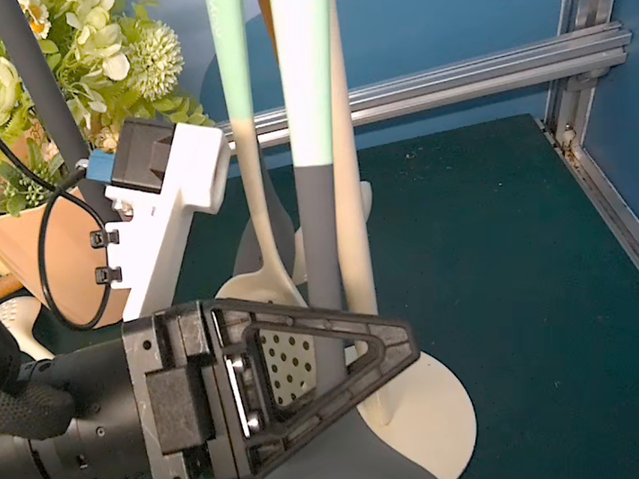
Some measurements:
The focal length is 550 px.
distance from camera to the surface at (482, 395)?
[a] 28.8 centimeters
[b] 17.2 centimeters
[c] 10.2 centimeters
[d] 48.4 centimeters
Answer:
[d] 48.4 centimeters
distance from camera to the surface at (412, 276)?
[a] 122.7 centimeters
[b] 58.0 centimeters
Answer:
[b] 58.0 centimeters
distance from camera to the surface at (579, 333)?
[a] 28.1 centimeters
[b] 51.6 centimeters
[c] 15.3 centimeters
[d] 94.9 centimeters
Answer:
[b] 51.6 centimeters
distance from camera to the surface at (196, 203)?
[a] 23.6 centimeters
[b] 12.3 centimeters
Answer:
[a] 23.6 centimeters
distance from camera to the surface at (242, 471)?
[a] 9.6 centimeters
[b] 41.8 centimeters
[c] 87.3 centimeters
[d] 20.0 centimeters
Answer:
[d] 20.0 centimeters
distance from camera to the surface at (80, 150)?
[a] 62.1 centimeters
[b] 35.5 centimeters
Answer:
[b] 35.5 centimeters
